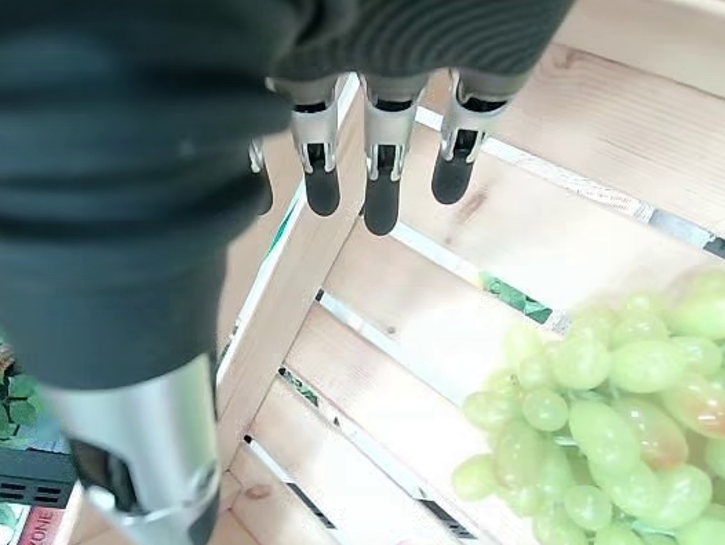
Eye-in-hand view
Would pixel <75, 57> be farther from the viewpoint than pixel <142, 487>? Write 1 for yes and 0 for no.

0

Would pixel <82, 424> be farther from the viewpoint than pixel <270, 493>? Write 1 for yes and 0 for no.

0

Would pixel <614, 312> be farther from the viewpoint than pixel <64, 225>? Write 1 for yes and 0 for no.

1

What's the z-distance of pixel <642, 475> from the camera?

13.5 cm

